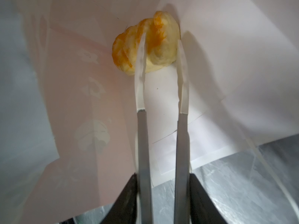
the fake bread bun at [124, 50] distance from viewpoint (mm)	169
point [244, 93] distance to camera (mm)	122
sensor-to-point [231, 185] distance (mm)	130
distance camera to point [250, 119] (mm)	119
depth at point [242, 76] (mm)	122
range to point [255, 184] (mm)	116
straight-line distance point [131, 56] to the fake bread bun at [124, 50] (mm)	14
